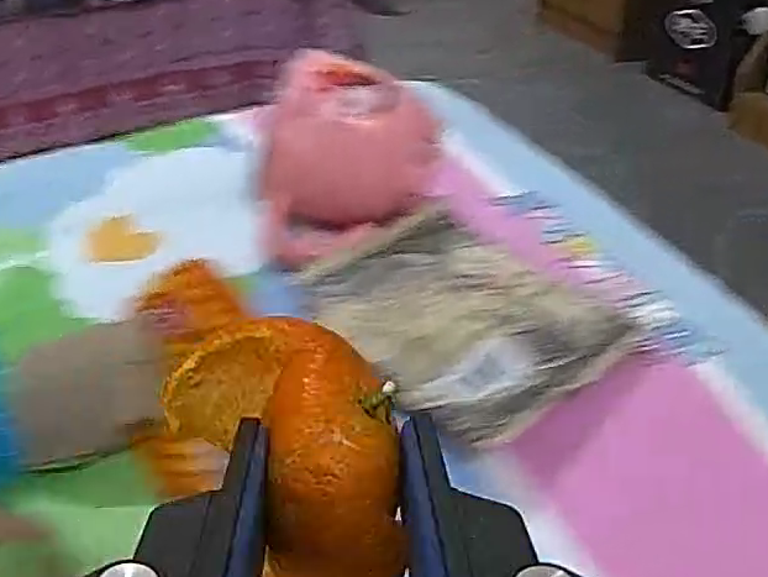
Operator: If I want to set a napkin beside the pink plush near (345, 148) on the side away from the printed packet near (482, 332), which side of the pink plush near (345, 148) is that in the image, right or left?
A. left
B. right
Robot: A.
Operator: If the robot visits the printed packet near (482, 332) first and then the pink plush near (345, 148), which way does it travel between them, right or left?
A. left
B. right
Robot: A.
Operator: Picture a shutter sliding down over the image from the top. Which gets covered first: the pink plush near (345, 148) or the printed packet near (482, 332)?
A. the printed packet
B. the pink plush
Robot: B.
